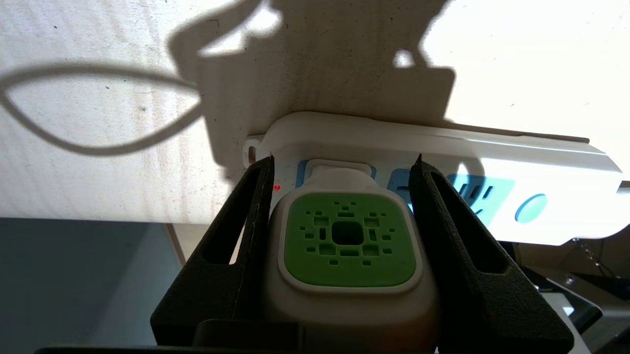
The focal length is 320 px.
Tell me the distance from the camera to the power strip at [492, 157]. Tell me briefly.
Close to 5.8 inches.
